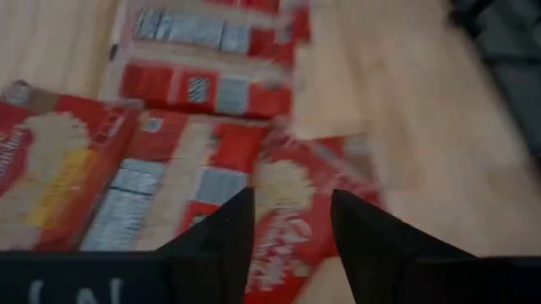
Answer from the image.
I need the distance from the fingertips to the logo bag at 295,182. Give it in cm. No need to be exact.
13 cm

